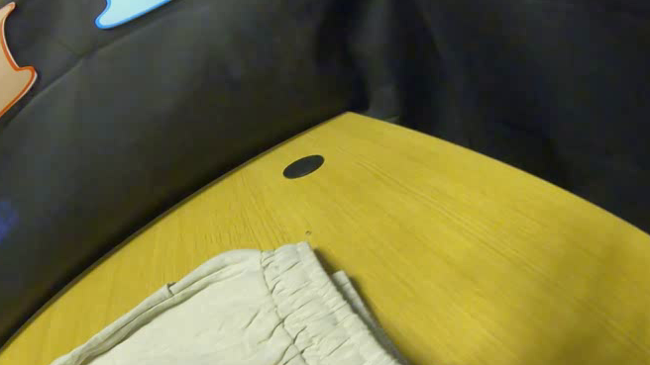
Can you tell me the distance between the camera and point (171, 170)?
19.07 inches

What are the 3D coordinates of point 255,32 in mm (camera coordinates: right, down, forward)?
(-118, -292, 469)

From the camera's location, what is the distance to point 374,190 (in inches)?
11.49

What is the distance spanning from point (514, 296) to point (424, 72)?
0.592m

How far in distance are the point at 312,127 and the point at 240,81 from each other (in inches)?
6.31

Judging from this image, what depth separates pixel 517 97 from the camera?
0.470 meters

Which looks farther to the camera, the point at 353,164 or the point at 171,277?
the point at 353,164

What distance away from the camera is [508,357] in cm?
11.3

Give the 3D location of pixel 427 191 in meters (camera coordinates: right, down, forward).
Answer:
(0.087, 0.007, 0.264)

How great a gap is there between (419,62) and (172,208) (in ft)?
1.822

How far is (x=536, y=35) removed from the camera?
37.6cm

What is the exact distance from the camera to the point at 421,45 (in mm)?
595

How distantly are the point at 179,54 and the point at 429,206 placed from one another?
0.437m

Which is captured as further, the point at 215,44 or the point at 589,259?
the point at 215,44

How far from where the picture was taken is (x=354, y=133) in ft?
1.477

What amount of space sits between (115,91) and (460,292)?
52.0 centimetres

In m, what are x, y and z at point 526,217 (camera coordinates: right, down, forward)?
(0.145, 0.021, 0.196)

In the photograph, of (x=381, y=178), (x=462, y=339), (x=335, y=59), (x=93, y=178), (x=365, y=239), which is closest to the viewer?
(x=462, y=339)

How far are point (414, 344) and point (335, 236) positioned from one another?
12.3 cm

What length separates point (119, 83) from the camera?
39.0 centimetres

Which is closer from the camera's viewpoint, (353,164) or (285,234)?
(285,234)

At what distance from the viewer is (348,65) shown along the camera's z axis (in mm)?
576

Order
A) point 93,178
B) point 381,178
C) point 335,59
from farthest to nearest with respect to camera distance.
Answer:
point 335,59
point 93,178
point 381,178
